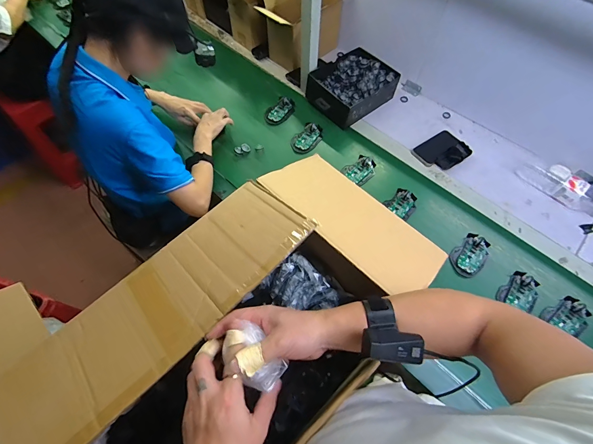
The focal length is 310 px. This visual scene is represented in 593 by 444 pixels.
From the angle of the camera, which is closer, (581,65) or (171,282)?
(171,282)

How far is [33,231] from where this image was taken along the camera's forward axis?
70.90 inches

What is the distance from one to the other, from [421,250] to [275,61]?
0.889m

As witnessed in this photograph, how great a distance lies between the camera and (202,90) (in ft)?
3.416

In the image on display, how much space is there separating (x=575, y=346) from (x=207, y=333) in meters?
0.412

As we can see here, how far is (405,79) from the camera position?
1.073m

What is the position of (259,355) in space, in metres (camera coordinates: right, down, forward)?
(-0.044, 0.156, 0.363)

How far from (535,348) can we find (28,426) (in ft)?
1.943

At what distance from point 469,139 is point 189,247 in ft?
2.818

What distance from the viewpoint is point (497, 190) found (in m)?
0.840

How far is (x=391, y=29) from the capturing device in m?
1.000

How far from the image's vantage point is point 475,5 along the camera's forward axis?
77.5 cm

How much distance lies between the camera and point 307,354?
0.383 m

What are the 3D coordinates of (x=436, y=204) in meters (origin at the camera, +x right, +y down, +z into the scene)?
(0.369, -0.047, 0.818)

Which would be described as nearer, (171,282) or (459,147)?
(171,282)

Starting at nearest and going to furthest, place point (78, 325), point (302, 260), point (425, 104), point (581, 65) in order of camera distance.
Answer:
point (78, 325), point (302, 260), point (581, 65), point (425, 104)

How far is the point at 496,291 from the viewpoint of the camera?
2.340 feet

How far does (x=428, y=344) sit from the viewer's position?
375 millimetres

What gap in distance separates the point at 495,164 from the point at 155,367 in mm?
966

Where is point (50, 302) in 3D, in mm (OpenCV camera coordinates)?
(-882, 291, 1115)

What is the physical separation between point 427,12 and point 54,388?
1171 millimetres

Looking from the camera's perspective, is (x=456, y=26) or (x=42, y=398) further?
(x=456, y=26)

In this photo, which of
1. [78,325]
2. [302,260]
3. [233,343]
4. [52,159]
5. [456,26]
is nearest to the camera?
[233,343]
